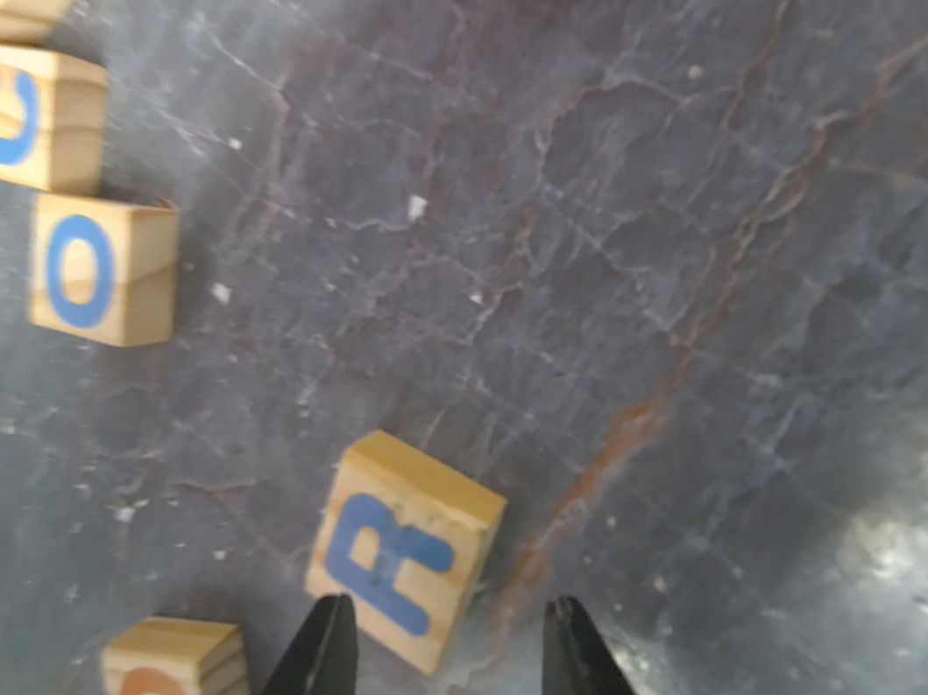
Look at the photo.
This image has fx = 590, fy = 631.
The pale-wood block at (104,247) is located 10.3 cm from the end effector's fingertips.
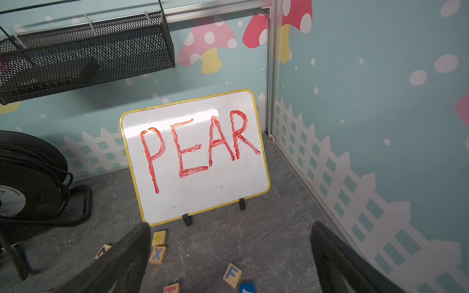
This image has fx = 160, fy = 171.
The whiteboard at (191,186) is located 36.6 cm from the end effector's fingertips.
